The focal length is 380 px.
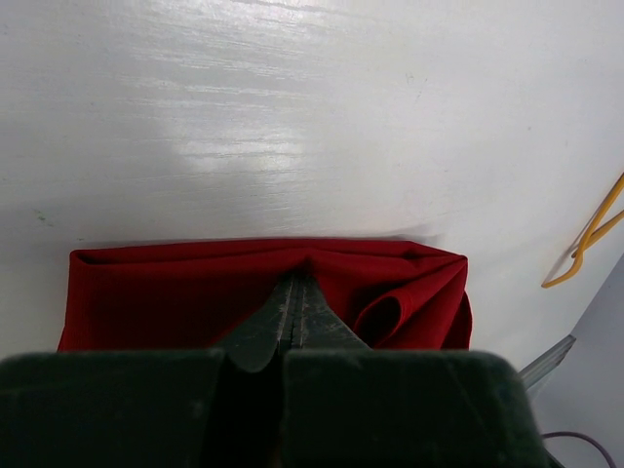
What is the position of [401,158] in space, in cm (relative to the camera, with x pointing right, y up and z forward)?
(3.6, 3.3, 15.7)

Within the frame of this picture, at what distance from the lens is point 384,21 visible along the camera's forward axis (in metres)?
0.119

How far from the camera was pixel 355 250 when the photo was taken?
0.163 meters

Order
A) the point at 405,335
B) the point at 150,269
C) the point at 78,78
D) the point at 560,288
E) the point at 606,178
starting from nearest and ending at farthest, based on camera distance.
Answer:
1. the point at 78,78
2. the point at 150,269
3. the point at 405,335
4. the point at 606,178
5. the point at 560,288

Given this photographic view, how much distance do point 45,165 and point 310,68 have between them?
0.073m

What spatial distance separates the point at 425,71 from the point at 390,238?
0.074 meters

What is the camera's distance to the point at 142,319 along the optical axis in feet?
0.383

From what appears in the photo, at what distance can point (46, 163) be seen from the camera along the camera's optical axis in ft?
0.277

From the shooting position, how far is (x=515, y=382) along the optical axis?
3.3 centimetres

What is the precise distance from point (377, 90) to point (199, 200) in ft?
0.233

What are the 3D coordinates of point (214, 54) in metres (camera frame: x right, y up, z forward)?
(-0.025, 0.046, 0.094)

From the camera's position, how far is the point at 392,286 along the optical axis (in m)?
0.174

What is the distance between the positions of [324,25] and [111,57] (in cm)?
5.7

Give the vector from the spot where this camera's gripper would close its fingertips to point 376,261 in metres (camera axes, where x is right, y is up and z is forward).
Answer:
(0.033, 0.007, 0.016)

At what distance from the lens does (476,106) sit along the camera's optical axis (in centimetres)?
17.0

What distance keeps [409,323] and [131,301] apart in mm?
118

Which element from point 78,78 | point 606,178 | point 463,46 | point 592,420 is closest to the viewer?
point 78,78

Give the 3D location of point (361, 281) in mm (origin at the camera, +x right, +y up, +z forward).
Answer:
(20, -18, 162)

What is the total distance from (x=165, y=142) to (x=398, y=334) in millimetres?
126

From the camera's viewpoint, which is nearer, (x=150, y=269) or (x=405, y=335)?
(x=150, y=269)

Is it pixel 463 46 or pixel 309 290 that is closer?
pixel 309 290

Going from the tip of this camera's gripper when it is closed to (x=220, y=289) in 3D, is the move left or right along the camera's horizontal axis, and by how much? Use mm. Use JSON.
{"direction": "left", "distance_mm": 26}

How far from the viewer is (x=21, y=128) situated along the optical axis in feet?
0.259

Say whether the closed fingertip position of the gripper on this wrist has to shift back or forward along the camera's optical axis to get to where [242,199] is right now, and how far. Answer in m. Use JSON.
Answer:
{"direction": "back", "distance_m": 0.029}

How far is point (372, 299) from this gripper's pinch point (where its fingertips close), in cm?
4.2

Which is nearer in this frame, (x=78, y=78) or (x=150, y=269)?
(x=78, y=78)

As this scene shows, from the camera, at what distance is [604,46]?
0.699 ft
